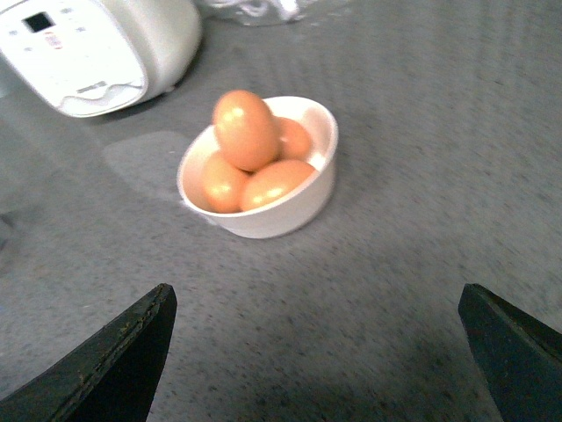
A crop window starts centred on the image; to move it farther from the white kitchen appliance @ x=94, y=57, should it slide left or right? Right.
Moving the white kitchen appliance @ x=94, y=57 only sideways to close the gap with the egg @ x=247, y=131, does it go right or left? Right.
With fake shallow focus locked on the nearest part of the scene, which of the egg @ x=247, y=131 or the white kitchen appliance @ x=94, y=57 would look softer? The white kitchen appliance.
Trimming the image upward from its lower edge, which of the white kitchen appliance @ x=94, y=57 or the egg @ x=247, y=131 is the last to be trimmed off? The white kitchen appliance.
